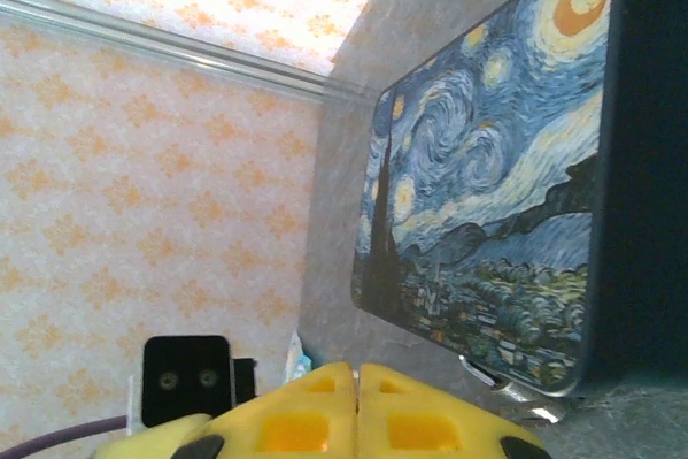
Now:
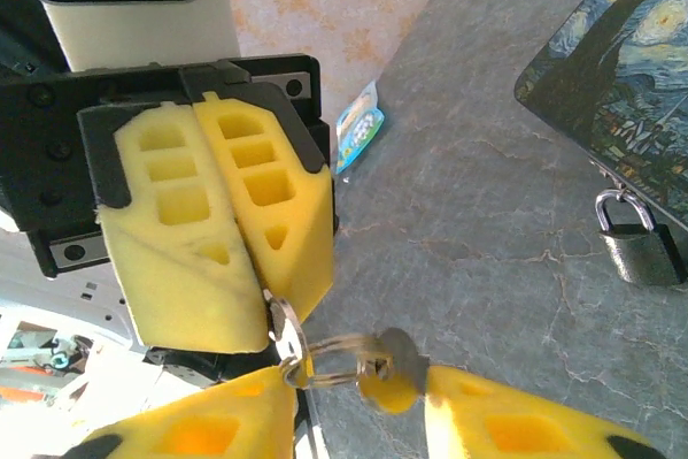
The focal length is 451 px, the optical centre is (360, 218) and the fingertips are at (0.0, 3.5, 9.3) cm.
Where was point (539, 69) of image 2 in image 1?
[358, 273]
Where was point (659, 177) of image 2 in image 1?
[457, 330]
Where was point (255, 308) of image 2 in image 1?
out of view
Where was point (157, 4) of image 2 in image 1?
out of view
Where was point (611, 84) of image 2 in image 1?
[399, 263]
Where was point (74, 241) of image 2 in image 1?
out of view
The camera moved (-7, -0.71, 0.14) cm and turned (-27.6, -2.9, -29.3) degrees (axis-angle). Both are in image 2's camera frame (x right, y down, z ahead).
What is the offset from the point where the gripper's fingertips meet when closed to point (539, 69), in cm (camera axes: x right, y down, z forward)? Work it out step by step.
In image 1: (358, 273)
Lens distortion: small
Without the rotation = (358, 273) rotated by (27.6, 2.9, 29.3) degrees = (410, 56)
Disparity in x = 410 - 539 = -129 px
Pixels from centre = 410 - 360 = 50 px
Depth = (focal length * move right - pixels from centre * move ahead) / disparity = (451 * (-7) - 50 * 0.14) / (-129) = (-3157 - 7) / (-129) = -3164 / (-129) = 24.5 cm
Right of the camera = (x - centre x) * depth / focal length = (539 - 360) * 24.5 / 451 = 9.7 cm
Down from the camera = (y - centre y) * depth / focal length = (69 - 218) * 24.5 / 451 = -8.1 cm
Offset = (right, down, depth) - fingertips = (9.7, -8.1, 24.5) - (0.0, 3.5, 9.3) = (9.7, -11.6, 15.2) cm
Would the fingertips close on that exact spot? no
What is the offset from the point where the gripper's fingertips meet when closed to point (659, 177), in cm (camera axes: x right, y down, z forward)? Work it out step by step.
In image 1: (457, 330)
Lens distortion: small
Without the rotation = (457, 330) rotated by (27.6, 2.9, 29.3) degrees = (466, 157)
Disparity in x = 466 - 659 = -193 px
Pixels from centre = 466 - 360 = 106 px
Depth = (focal length * move right - pixels from centre * move ahead) / disparity = (451 * (-7) - 106 * 0.14) / (-193) = (-3157 - 14.84) / (-193) = -3171.84 / (-193) = 16.4 cm
Right of the camera = (x - centre x) * depth / focal length = (659 - 360) * 16.4 / 451 = 10.9 cm
Down from the camera = (y - centre y) * depth / focal length = (177 - 218) * 16.4 / 451 = -1.5 cm
Offset = (right, down, depth) - fingertips = (10.9, -1.5, 16.4) - (0.0, 3.5, 9.3) = (10.9, -5.0, 7.1) cm
Would the fingertips close on that exact spot? no
